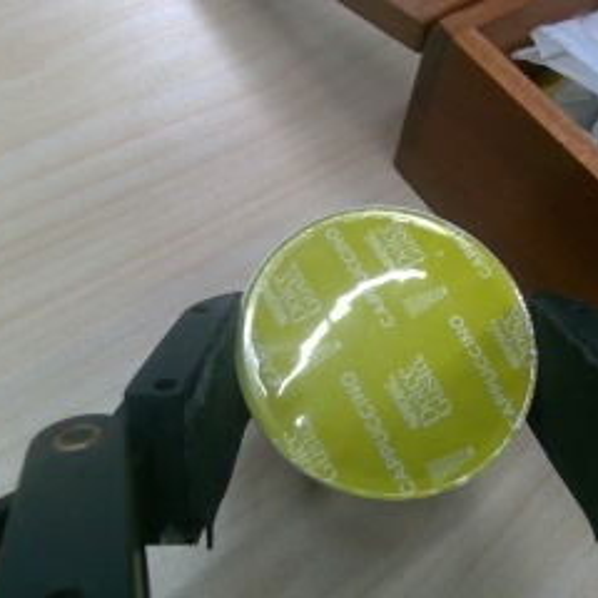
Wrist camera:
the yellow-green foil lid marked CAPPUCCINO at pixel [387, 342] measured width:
4.7 centimetres
